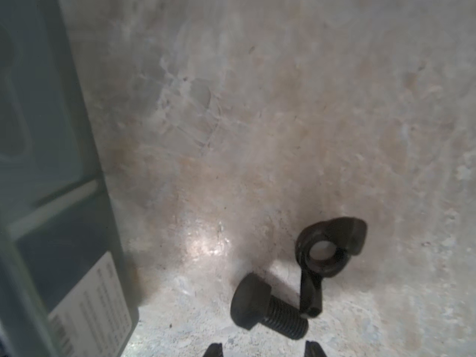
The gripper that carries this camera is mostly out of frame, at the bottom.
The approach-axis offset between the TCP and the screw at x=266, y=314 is 1 centimetre.
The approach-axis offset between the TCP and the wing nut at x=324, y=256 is 2 centimetres.
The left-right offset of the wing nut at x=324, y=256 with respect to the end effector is 2 centimetres right.
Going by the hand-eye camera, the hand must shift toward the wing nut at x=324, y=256 up.
